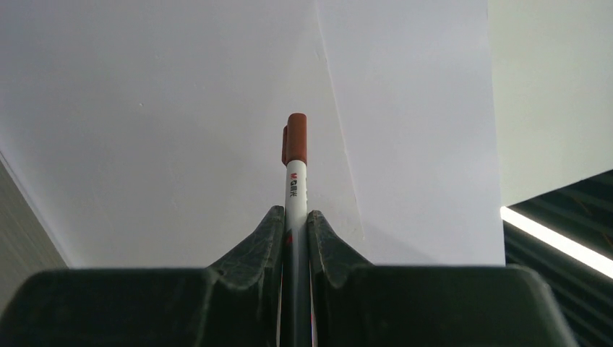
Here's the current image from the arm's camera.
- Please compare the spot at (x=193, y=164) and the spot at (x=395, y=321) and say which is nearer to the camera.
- the spot at (x=395, y=321)
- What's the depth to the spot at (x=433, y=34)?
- 623 mm
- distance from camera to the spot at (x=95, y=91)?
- 544 mm
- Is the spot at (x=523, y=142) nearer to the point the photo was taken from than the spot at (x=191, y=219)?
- no
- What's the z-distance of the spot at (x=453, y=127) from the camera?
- 691 mm
